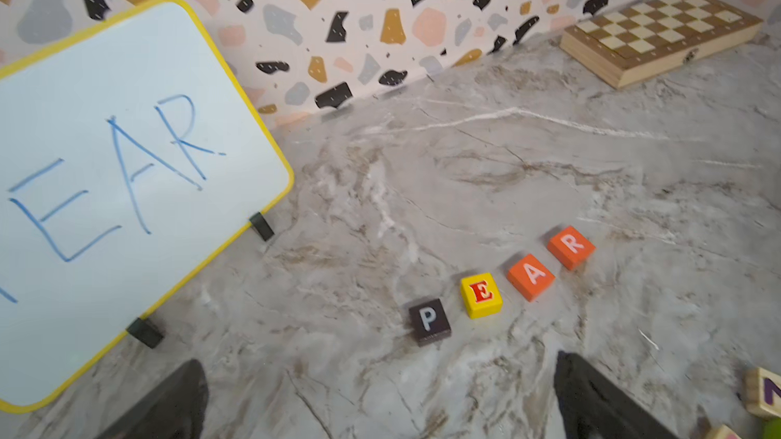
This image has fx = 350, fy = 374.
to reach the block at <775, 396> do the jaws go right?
yes
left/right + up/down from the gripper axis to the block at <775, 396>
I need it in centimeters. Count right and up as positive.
(28.5, -15.9)
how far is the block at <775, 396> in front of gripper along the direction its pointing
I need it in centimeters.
9.6
